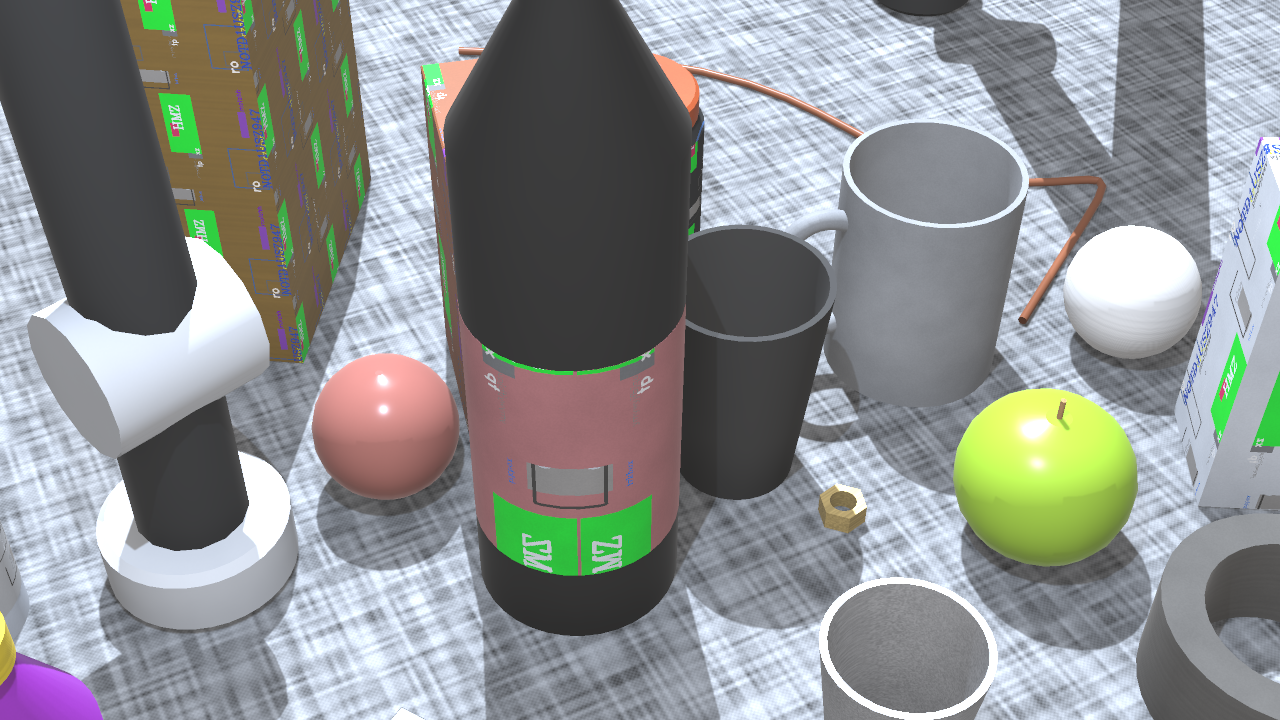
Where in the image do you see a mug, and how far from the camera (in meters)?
(917, 272), 0.760 meters

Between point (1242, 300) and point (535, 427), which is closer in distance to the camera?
point (535, 427)

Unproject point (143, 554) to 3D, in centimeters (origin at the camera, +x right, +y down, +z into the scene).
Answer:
(-20.9, 8.2, 69.7)

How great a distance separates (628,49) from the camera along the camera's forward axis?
1.813ft

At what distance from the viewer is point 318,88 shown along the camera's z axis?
826 millimetres

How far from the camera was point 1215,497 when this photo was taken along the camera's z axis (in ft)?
2.506

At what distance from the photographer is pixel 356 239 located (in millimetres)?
911

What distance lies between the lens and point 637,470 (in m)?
0.653

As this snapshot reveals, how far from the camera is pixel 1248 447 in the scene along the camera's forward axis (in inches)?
29.18

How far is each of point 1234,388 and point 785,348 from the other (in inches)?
7.93

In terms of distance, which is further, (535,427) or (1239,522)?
(1239,522)

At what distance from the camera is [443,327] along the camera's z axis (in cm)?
85.7

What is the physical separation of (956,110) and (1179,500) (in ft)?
1.071

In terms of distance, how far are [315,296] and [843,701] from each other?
38.0 cm

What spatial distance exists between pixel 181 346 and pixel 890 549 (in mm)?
324

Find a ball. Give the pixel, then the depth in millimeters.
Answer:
[1132, 292], 799 millimeters

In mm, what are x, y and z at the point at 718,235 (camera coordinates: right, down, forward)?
(35, -56, 744)

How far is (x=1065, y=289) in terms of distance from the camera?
2.730ft

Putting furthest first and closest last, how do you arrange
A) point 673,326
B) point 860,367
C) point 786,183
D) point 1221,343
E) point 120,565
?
point 786,183, point 860,367, point 1221,343, point 120,565, point 673,326
